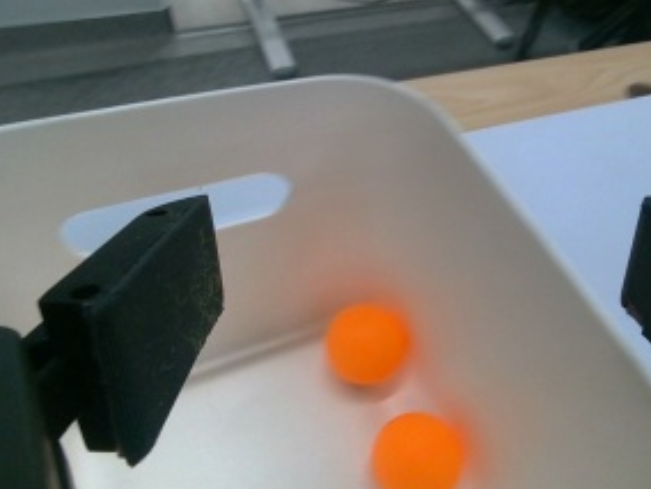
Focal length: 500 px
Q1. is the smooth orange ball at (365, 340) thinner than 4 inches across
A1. Yes

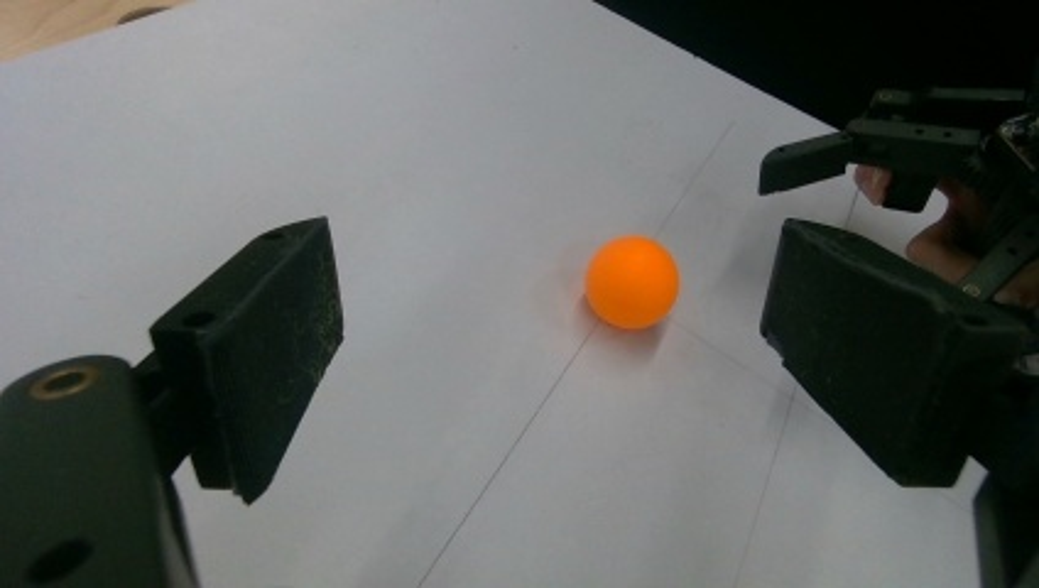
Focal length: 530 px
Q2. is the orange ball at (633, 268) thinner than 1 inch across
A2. No

